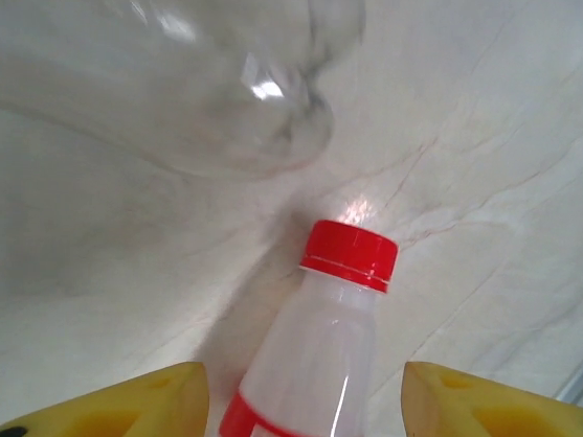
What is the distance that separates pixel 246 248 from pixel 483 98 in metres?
0.116

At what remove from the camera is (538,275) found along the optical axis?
197 mm

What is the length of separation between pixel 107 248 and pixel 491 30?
0.549 ft

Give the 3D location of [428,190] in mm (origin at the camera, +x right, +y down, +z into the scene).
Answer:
(56, -11, 166)

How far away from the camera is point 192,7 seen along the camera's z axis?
126 mm

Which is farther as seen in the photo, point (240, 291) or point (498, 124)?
point (498, 124)

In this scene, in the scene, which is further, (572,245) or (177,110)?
(572,245)

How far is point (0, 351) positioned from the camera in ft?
0.395

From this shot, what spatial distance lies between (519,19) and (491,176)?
0.066 metres

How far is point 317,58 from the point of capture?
0.142 m

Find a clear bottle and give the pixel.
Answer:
(318, 385)

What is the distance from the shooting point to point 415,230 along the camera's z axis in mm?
167

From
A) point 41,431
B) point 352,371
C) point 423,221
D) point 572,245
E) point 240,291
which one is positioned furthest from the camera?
point 572,245

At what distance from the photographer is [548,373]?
210mm

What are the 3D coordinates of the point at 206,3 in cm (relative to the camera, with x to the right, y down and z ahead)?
(-2.6, -6.6, 12.7)

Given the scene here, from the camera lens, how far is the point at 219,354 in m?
0.144

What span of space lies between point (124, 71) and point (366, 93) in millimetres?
82

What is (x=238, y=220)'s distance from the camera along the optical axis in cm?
14.0
